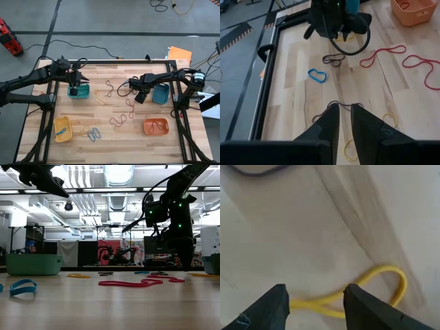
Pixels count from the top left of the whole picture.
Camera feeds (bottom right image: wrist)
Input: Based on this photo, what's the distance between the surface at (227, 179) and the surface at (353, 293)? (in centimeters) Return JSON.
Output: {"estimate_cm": 6.9}
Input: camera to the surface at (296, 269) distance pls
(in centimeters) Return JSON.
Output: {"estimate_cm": 11.9}
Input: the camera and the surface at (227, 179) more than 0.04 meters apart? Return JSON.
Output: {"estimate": true}
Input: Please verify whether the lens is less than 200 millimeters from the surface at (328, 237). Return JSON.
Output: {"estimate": true}
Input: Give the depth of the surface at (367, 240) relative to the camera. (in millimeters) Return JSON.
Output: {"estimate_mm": 124}
